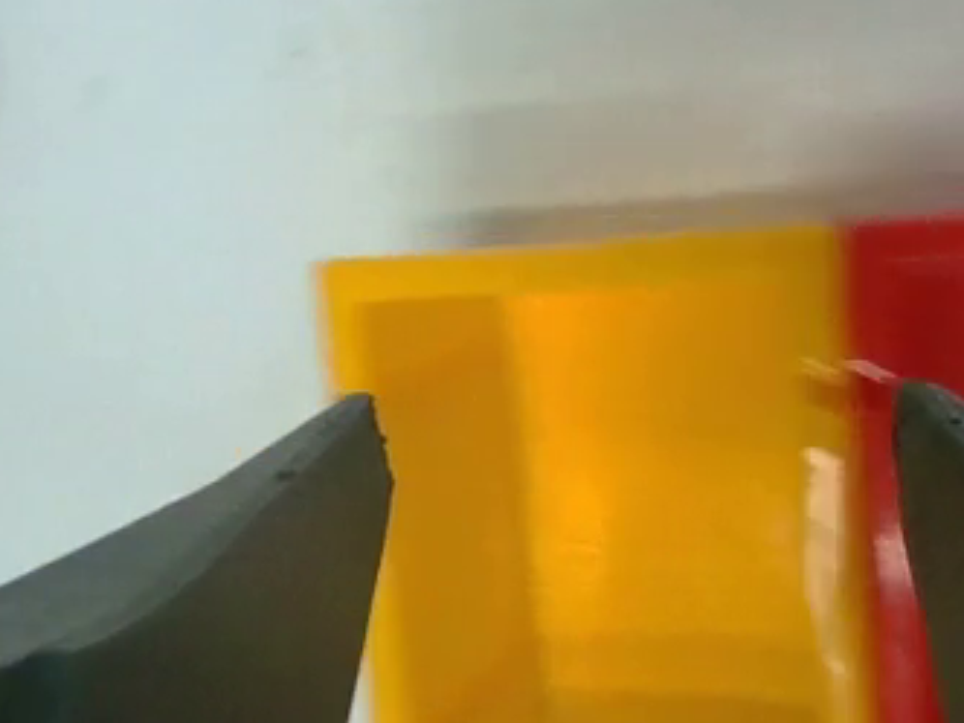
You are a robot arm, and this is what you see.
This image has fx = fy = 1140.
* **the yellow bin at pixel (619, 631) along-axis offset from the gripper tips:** 5 cm
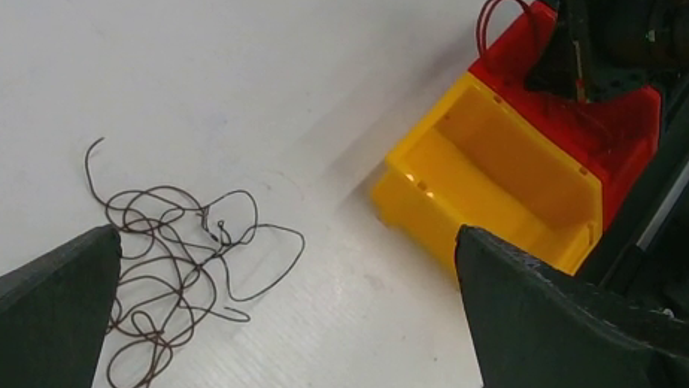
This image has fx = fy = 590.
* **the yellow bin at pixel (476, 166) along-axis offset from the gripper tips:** 26 cm
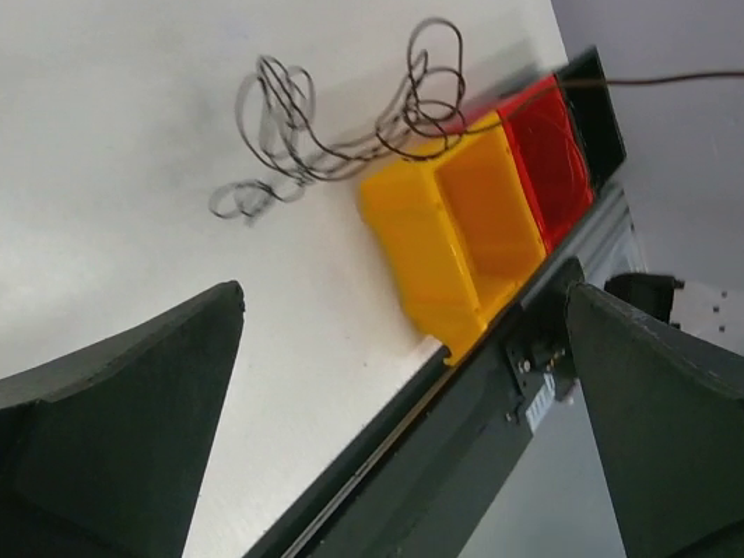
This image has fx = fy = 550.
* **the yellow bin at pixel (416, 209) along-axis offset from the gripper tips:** 19 cm
